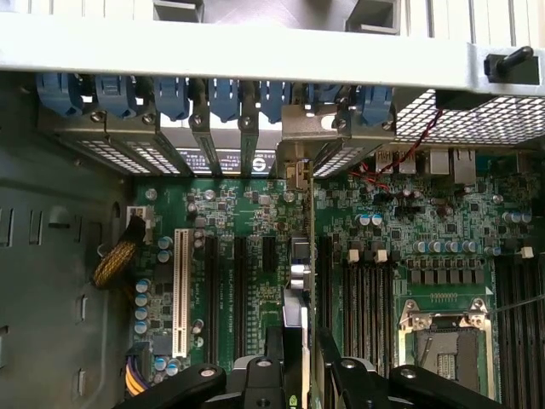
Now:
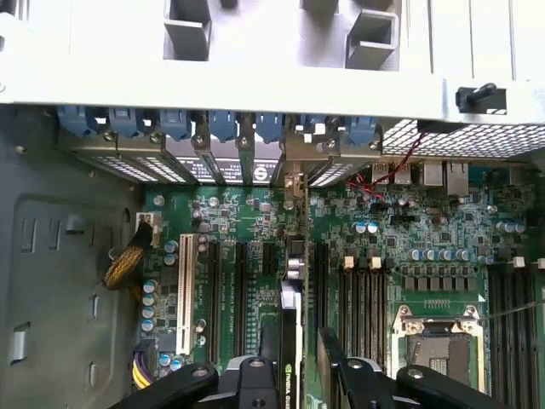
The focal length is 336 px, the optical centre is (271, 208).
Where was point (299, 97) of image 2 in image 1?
[314, 63]
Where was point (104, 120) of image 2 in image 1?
[90, 99]
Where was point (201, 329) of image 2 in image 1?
[198, 330]
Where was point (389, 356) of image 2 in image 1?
[396, 353]
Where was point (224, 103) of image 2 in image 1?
[227, 69]
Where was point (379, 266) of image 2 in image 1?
[385, 259]
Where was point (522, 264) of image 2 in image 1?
[531, 254]
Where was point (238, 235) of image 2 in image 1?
[237, 230]
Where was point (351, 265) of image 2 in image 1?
[356, 259]
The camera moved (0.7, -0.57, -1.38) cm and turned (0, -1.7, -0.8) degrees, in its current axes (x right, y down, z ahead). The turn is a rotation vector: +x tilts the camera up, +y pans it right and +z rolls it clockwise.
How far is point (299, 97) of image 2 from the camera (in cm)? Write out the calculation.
In image 1: (314, 63)
Lens distortion: small
Without the rotation = (314, 63) rotated by (0, 1.7, 0.8) degrees = (326, 63)
Shift in y = 63 − 97 = -34 px
Pixels from centre = 63 − 208 = -145 px
Depth = (focal length × move down − pixels from centre × move ahead) ÷ shift = (336 × (-0.57) − (-145) × (-1.38)) ÷ (-34) = (-191.52 − 200.1) ÷ (-34) = -391.62 ÷ (-34) = 11.5 cm
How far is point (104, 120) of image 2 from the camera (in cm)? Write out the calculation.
In image 1: (90, 99)
Lens distortion: small
Without the rotation = (90, 99) rotated by (0, 1.7, 0.8) degrees = (104, 98)
Shift in y = 98 − 120 = -22 px
Pixels from centre = 98 − 208 = -110 px
Depth = (focal length × move down − pixels from centre × move ahead) ÷ shift = (336 × (-0.57) − (-110) × (-1.38)) ÷ (-22) = (-191.52 − 151.8) ÷ (-22) = -343.32 ÷ (-22) = 15.6 cm
